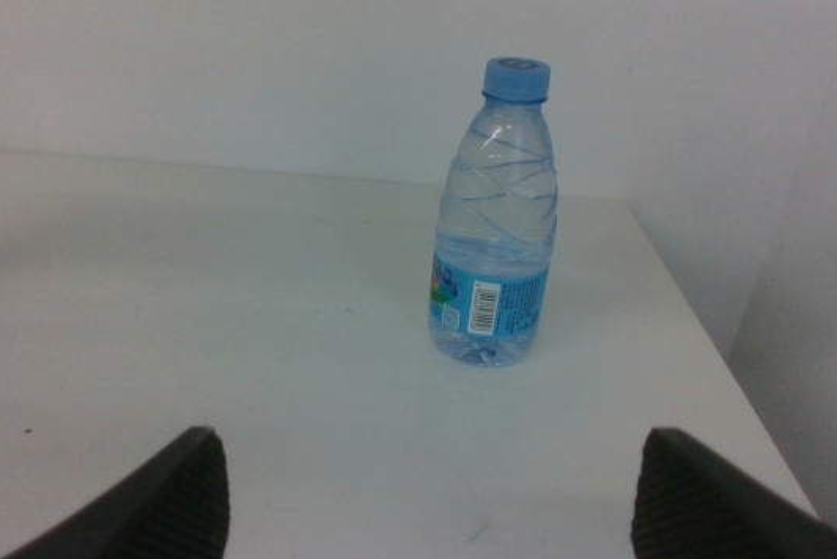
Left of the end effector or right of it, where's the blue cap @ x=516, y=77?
The blue cap @ x=516, y=77? right.

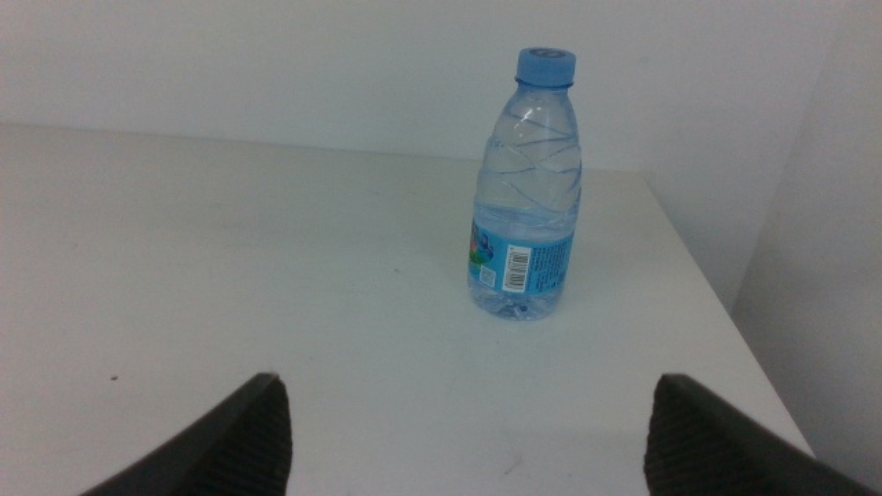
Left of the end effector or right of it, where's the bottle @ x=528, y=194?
The bottle @ x=528, y=194? right.

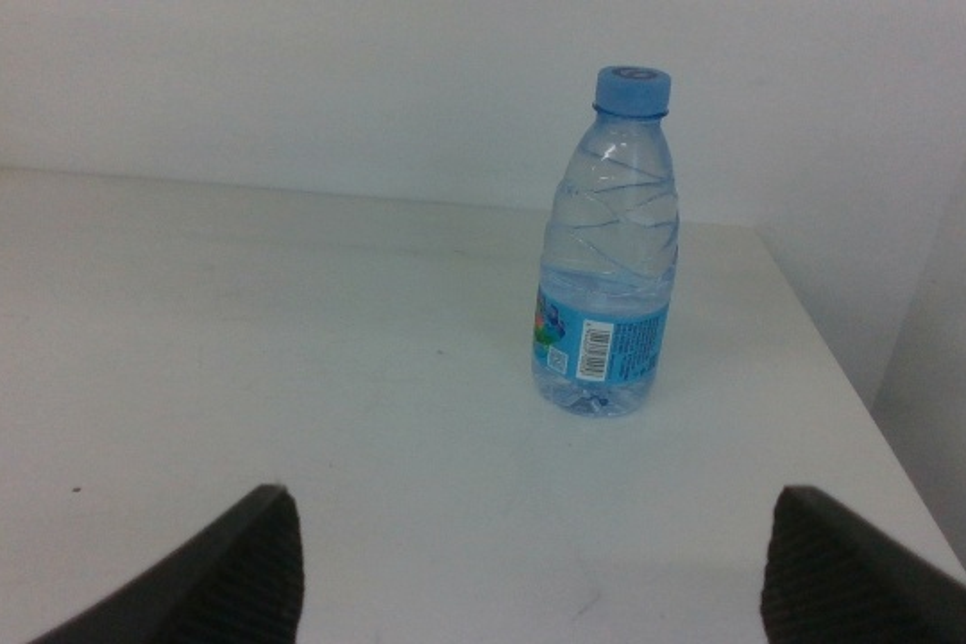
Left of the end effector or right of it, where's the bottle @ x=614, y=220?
The bottle @ x=614, y=220? right.

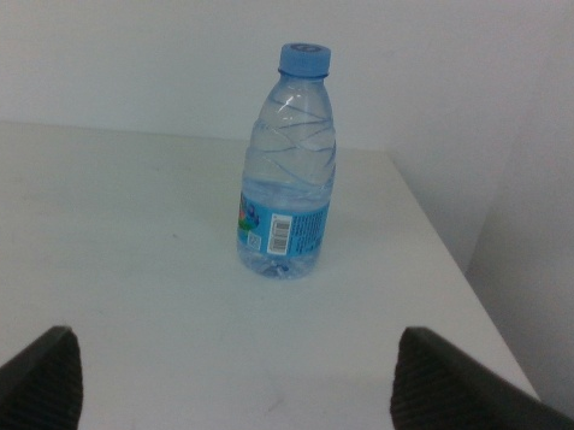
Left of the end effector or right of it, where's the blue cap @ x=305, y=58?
The blue cap @ x=305, y=58? right.

